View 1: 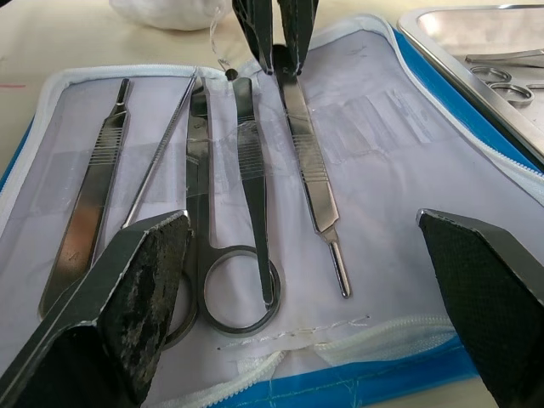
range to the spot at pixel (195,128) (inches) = 5.4
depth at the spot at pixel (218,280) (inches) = 3.8
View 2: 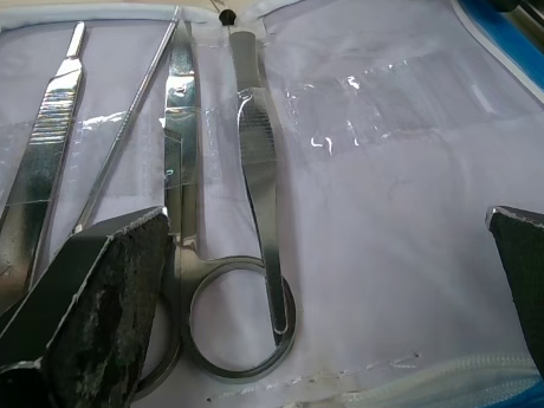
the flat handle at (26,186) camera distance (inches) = 4.3
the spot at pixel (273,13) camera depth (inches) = 6.2
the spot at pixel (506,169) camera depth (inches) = 4.2
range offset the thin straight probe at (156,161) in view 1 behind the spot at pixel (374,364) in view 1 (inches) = 1.8
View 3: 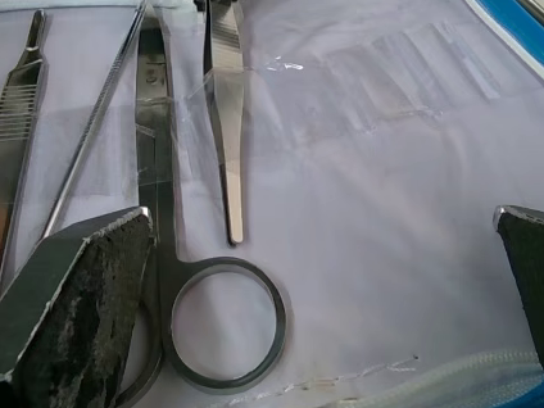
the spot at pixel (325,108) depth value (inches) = 5.0
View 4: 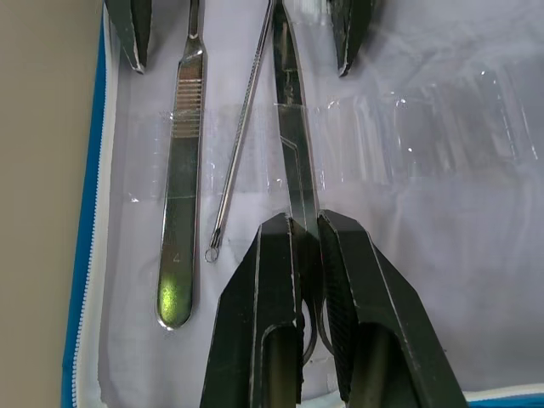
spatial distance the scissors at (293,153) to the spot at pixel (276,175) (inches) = 0.4
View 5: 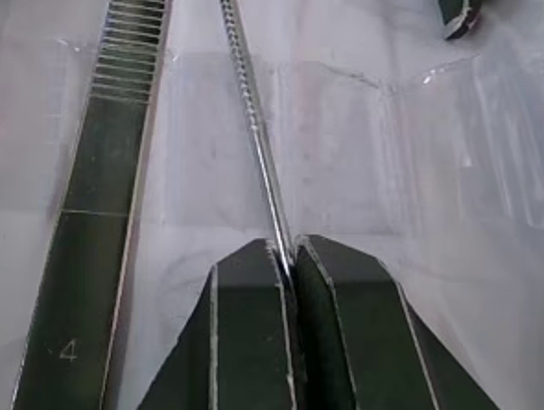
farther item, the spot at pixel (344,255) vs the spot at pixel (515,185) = spot at pixel (515,185)
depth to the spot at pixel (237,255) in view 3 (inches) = 4.1
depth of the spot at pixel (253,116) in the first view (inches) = 5.5
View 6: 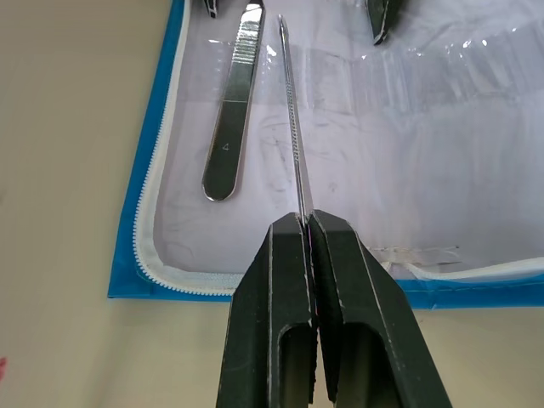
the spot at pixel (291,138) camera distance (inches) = 4.8
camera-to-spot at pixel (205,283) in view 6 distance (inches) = 3.9
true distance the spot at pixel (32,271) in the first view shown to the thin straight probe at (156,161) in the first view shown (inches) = 2.1
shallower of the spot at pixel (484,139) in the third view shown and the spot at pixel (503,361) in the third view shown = spot at pixel (503,361) in the third view shown
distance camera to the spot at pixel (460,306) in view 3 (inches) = 3.7
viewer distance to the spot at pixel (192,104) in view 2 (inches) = 5.0
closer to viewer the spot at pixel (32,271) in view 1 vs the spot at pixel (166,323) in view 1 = spot at pixel (166,323) in view 1
